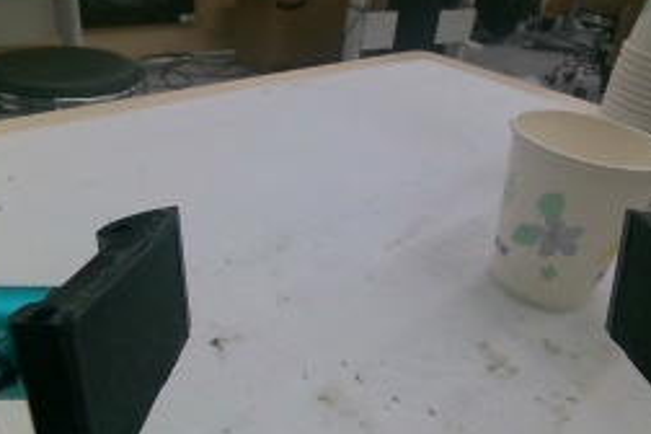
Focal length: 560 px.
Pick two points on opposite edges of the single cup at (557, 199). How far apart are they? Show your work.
Physical span ≈ 9.8 cm
Edge pixels: (504, 286), (607, 119)
Span in the image = √((607 - 504)² + (286 - 119)²) = 196 px
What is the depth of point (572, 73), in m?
3.076
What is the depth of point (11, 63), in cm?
111.0
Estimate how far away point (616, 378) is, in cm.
23.9
